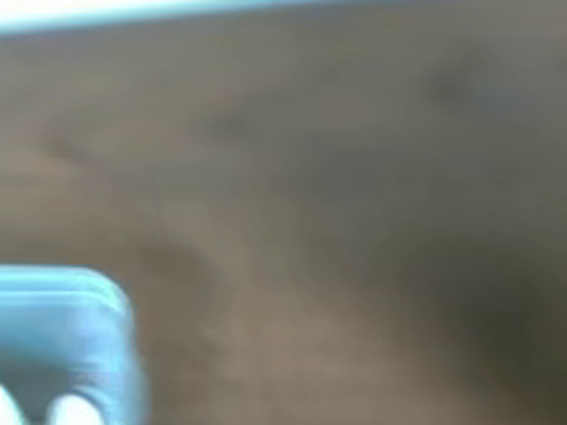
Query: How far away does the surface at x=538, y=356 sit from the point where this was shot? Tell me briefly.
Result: Approximately 47 cm.
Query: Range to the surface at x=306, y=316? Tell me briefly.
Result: 49 cm, roughly.
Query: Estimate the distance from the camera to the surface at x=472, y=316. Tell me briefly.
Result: About 48 cm.
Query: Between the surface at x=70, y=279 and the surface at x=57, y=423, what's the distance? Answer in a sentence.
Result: My estimate is 8 cm.
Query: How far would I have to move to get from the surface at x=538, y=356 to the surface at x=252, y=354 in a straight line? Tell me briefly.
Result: Just about 15 cm.
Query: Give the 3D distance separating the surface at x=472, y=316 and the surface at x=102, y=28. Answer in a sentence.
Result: It comes to 33 cm.
